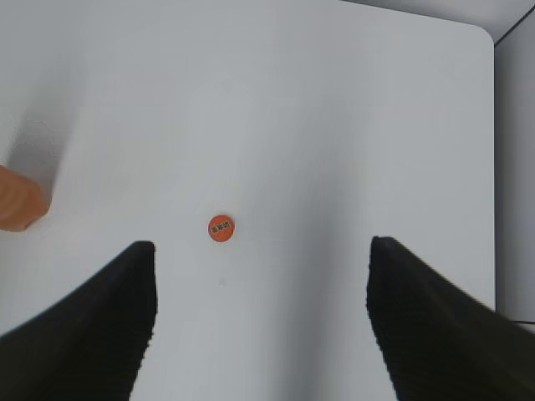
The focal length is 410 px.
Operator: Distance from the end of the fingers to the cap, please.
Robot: 346 mm
